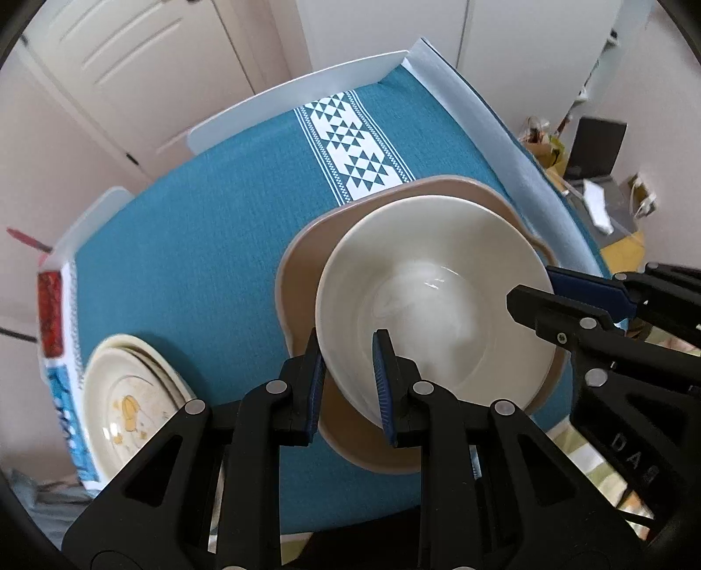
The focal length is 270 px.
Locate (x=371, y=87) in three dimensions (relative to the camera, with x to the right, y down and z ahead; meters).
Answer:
(0.027, -0.239, 0.262)

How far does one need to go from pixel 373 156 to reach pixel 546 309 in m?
0.217

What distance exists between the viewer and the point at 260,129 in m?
0.259

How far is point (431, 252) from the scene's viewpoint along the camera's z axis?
14.7cm

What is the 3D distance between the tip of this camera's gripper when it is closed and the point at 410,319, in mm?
42

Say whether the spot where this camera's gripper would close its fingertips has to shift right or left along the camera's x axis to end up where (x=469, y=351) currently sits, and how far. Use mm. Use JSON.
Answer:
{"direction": "right", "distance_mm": 69}

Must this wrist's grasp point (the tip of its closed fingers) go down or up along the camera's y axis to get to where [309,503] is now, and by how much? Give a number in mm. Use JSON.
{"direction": "down", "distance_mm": 162}

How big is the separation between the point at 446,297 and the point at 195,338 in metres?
0.230

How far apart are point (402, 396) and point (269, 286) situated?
0.613ft

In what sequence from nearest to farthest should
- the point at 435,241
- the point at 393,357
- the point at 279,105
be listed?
the point at 393,357
the point at 435,241
the point at 279,105

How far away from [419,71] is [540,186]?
191 millimetres

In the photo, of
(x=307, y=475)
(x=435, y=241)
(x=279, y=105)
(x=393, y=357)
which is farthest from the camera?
(x=279, y=105)

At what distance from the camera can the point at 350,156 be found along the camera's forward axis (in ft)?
0.821

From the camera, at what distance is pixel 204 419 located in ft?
0.201

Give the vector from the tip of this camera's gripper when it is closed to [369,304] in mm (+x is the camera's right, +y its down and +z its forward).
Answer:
(11, -23, 19)

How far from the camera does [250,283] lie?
24.0 centimetres

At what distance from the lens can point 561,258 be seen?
180 millimetres

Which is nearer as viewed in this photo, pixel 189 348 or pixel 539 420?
pixel 539 420

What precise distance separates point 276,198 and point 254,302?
0.345 feet

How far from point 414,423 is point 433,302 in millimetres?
93

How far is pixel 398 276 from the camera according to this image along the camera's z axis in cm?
15.2

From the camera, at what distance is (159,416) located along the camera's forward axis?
177 mm

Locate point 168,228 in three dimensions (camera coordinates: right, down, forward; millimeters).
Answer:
(-208, -63, 254)

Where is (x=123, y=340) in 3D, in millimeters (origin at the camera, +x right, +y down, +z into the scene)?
(-219, 56, 188)

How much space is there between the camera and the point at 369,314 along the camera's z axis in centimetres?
15.0

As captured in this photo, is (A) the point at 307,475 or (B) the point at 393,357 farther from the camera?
(A) the point at 307,475

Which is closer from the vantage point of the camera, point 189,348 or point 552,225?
point 552,225
